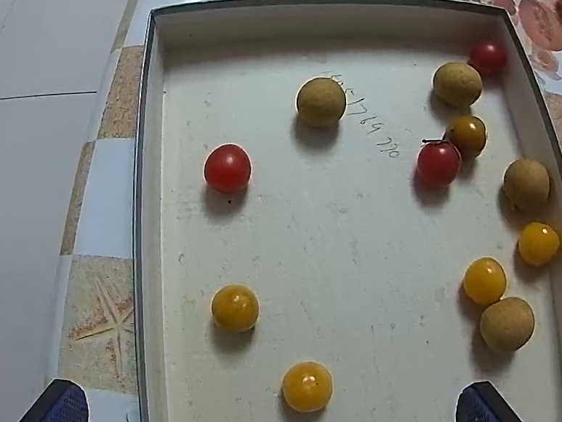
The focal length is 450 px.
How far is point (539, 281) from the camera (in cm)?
21.0
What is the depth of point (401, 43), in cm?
24.3
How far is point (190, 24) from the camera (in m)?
0.225
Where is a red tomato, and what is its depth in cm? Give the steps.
Position in the image: (228, 166)
Opposite edges: (227, 144), (227, 193)
Apparent size = 193 − 144 = 49 px
True size ≈ 2.3 cm
Distance = focal length × true size / apparent size = 450 × 2.3 / 49 = 21.1 cm
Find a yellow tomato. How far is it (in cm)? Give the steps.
Position in the image: (304, 383)
Opposite edges: (306, 361), (306, 412)
Apparent size = 412 − 361 = 51 px
True size ≈ 2.2 cm
Distance = focal length × true size / apparent size = 450 × 2.2 / 51 = 19.4 cm
